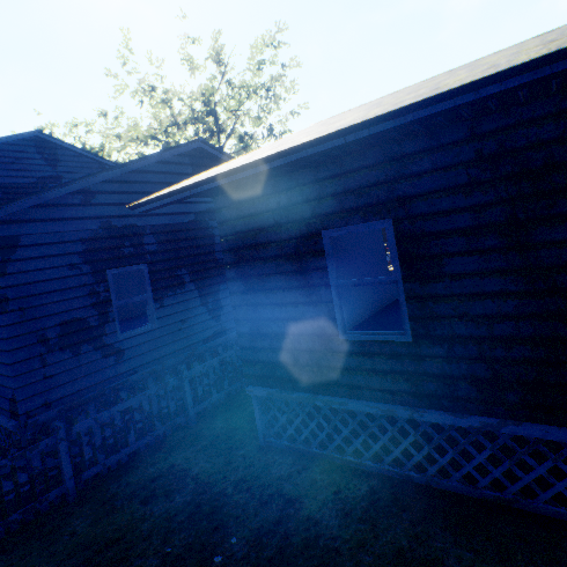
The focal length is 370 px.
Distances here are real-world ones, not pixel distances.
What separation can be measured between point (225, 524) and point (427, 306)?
3.86m

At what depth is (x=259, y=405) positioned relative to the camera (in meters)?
6.83

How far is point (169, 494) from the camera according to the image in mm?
5951

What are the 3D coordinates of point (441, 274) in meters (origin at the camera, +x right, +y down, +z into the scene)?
(1.89, -0.12, 4.51)

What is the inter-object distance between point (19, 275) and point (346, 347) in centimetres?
615

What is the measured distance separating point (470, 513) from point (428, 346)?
1.94m

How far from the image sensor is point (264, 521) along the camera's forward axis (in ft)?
16.7

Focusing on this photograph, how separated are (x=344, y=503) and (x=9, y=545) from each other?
4675 mm

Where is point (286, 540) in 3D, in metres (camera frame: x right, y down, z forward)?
(0.02, 3.03, 4.72)

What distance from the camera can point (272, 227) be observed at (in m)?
5.82

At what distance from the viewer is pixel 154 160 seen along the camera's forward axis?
8.75 m

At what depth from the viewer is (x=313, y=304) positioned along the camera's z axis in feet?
18.6

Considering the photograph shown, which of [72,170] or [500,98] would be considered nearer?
[500,98]

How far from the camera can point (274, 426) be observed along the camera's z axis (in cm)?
728

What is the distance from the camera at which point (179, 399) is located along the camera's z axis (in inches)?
315

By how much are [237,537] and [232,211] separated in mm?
4599

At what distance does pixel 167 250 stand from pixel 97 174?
263cm

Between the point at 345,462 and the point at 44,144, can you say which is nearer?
the point at 345,462

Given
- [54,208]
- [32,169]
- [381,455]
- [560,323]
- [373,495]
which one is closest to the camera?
[560,323]

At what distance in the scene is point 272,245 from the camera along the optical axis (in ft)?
19.3

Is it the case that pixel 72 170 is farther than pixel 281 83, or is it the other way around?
pixel 281 83

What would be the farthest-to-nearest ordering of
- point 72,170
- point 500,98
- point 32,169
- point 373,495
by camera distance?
point 72,170, point 32,169, point 373,495, point 500,98

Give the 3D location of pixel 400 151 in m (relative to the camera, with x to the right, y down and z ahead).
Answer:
(1.44, -1.64, 4.46)
